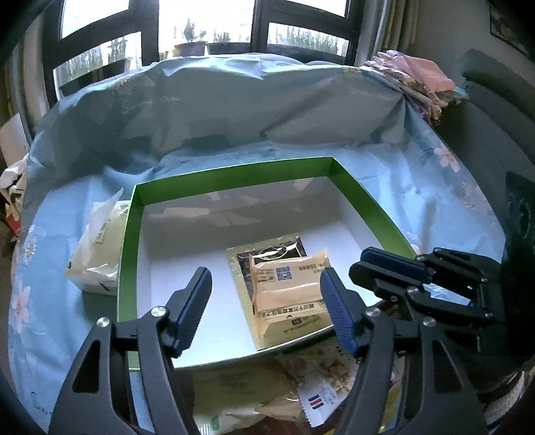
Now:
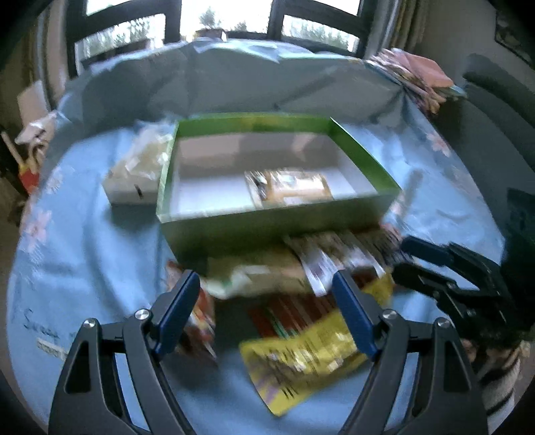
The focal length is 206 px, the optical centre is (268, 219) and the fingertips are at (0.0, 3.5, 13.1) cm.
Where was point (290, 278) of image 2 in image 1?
[283, 416]
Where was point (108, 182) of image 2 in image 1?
[70, 274]
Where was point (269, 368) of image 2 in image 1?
out of view
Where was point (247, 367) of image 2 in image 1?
out of view
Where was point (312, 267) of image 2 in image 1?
[310, 397]
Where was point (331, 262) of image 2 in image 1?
[333, 391]
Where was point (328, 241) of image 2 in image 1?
[331, 353]
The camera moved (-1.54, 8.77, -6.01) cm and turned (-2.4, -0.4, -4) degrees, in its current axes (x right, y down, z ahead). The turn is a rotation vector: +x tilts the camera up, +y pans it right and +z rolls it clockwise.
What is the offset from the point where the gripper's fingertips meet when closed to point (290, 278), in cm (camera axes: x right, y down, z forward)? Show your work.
Same point in image 1: (283, 416)
Lens distortion: too large to triangulate
Depth by eye ≈ 16.1 cm
Right of the camera ≈ 1.7 cm
Down from the camera ≈ 4.8 cm
From the fingertips = (right, down, depth) − fingertips = (1.7, 4.8, 16.1) − (0.0, 3.5, 13.1) = (1.7, 1.3, 3.0) cm
Would closing now pinch that exact spot? no
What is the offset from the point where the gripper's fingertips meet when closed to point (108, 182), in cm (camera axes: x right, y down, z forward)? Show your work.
Same point in image 1: (70, 274)
Lens distortion: too large to triangulate
Depth by eye ≈ 20.2 cm
Right of the camera ≈ -20.7 cm
Down from the camera ≈ -4.8 cm
From the fingertips = (right, down, depth) − fingertips = (-20.7, -4.8, 20.2) − (0.0, 3.5, 13.1) = (-20.7, -8.3, 7.1) cm
Would closing now pinch that exact spot? no
